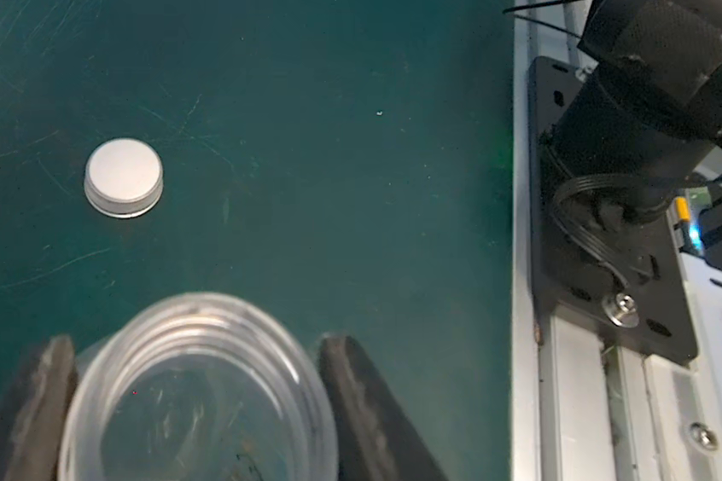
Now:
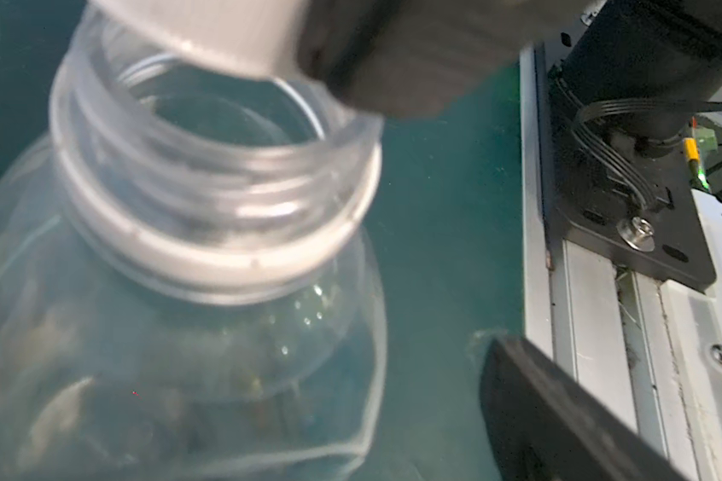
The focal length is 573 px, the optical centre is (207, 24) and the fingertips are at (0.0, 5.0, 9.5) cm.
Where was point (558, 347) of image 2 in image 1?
[545, 426]
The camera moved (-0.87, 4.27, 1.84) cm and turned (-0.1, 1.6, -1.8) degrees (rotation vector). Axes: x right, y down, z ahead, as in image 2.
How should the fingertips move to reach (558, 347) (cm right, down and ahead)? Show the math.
In image 1: (545, 426)
Lens distortion: small
Without the rotation = (545, 426) rotated by (0.1, -1.6, 1.8) degrees = (511, 428)
Parallax in y = 428 - 347 = 81 px
Pixels from centre = 428 - 24 = 404 px
Depth = (focal length · move down - pixels from centre · move ahead) / parallax = (573 · 4.27 - 404 · 1.84) / 81 = (2446.71 - 743.36) / 81 = 1703.35 / 81 = 21.0 cm
Right of the camera ≈ 12.9 cm
Down from the camera ≈ 11.0 cm
Offset = (right, down, depth) - fingertips = (12.9, 11.0, 21.0) - (0.0, 5.0, 9.5) = (12.9, 6.0, 11.5) cm
Is that point where the fingertips would close? no
